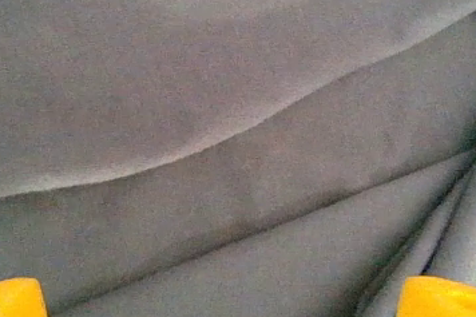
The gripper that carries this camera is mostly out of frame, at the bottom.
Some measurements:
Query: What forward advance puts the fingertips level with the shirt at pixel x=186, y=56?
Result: 10.3 cm
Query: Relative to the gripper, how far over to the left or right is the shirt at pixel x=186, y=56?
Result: left by 1.2 cm
